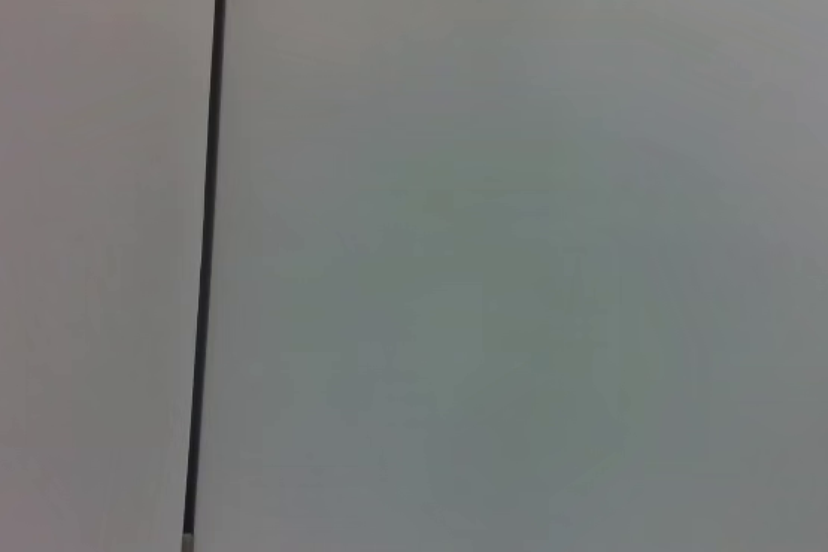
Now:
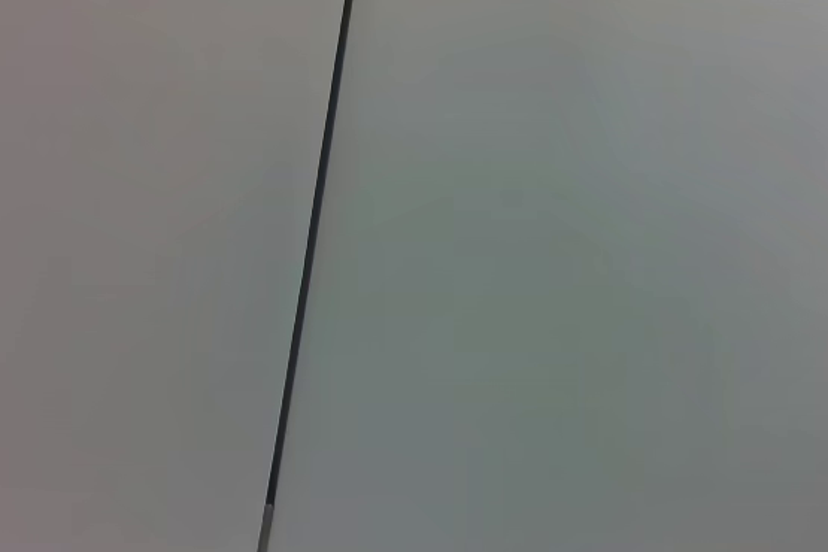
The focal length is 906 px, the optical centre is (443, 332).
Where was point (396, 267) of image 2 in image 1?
[317, 235]
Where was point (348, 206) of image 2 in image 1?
[250, 164]
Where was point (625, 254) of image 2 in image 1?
[590, 196]
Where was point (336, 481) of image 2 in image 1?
[269, 501]
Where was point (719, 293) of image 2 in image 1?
[700, 233]
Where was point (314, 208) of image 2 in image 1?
[207, 169]
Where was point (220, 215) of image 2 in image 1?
[85, 188]
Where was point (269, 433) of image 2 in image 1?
[179, 453]
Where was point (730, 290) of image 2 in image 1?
[711, 228]
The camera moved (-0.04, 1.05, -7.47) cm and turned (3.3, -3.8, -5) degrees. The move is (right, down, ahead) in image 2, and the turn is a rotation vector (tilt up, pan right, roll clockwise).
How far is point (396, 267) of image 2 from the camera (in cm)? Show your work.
In image 1: (317, 235)
Lens distortion: small
With the camera's turn undone = (317, 235) rotated by (-3.3, 3.8, 5) degrees = (385, 280)
Parallax in y = 280 − 267 = 13 px
Pixels from centre = 280 − 332 = -52 px
Depth = (focal length × move down − pixels from centre × move ahead) / parallax = (906 × 1.05 − (-52) × (-7.47)) / 13 = (951.3 − 388.44) / 13 = 562.86 / 13 = 43.3 cm
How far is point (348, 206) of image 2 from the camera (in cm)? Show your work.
In image 1: (250, 164)
Lens distortion: small
With the camera's turn undone = (250, 164) rotated by (-3.3, 3.8, 5) degrees = (326, 206)
Parallax in x = 326 − 348 = -22 px
Pixels from centre = 326 − 443 = -117 px
Depth = (focal length × move right − pixels from centre × move ahead) / parallax = (906 × (-0.04) − (-117) × (-7.47)) / (-22) = (-36.24 − 873.99) / (-22) = -910.23 / (-22) = 41.4 cm
